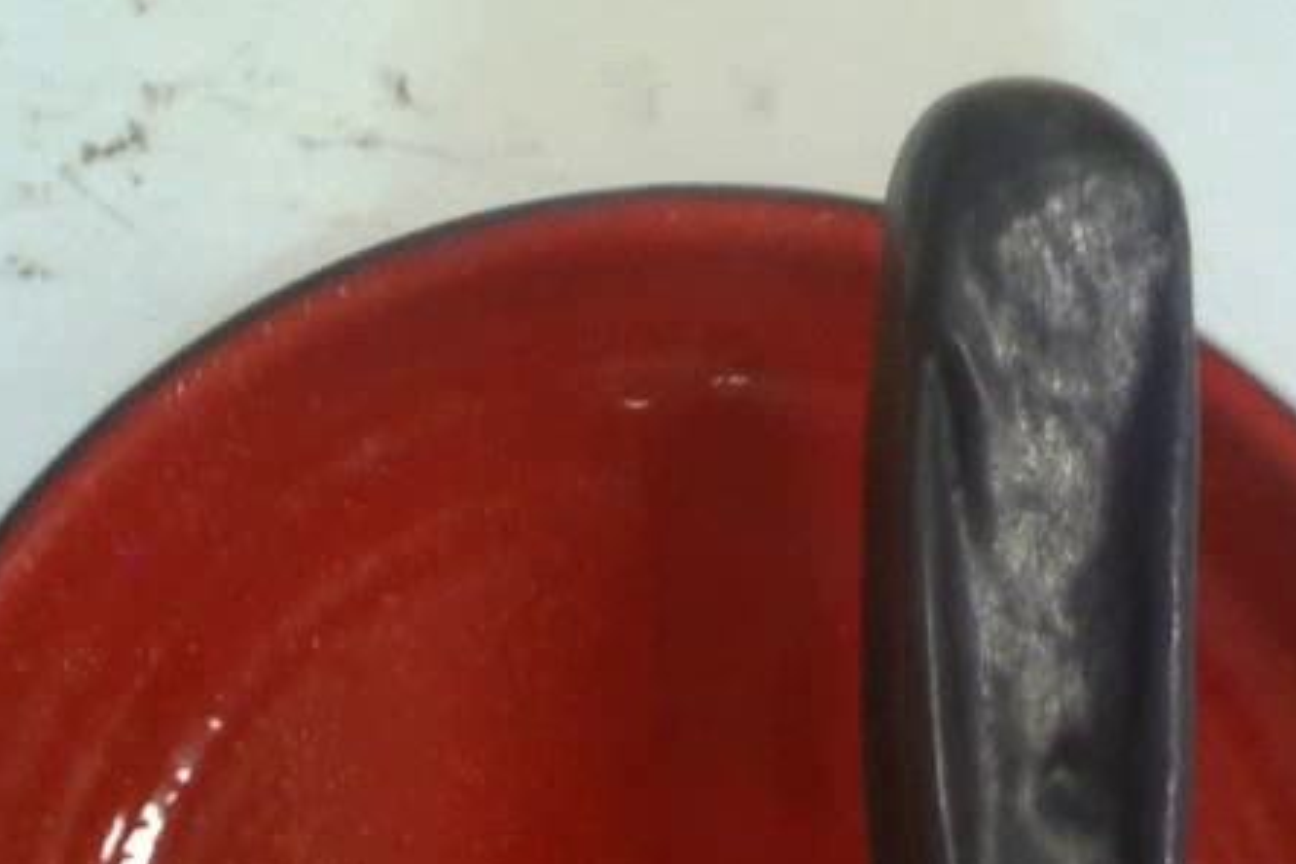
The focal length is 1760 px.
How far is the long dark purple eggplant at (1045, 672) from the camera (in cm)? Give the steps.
Physical size: about 3.1 cm
Endpoints: (865, 672), (1189, 673)
Size in the image = sqrt((1189 - 865)^2 + (673 - 672)^2) = 324 px
Depth = focal length * physical size / size in the image = 1760 * 3.1 / 324 = 16.8 cm
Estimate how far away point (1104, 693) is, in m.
0.167
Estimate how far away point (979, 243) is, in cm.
16.7
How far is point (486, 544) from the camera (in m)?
0.278
